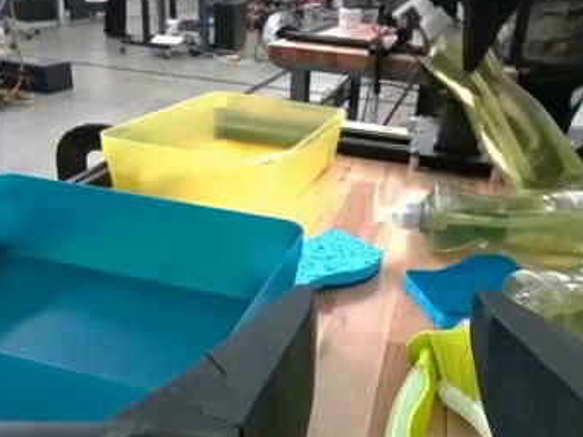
[request] Roughly how far is the surface at <200, 422> from the lime-green brush at pixel <422, 396> in the actual scene?
[reply] That's roughly 27.0 cm.
[request] 600 cm — is the surface at <265, 73> closer than that to the camera? (yes/no)
[reply] Yes.
[request] What's the range from the camera to the lime-green brush at pixel <422, 396>?
[reply] Close to 30.4 cm.
[request] What distance is the surface at <200, 422> from the camera at?
[reply] 6.0 cm.
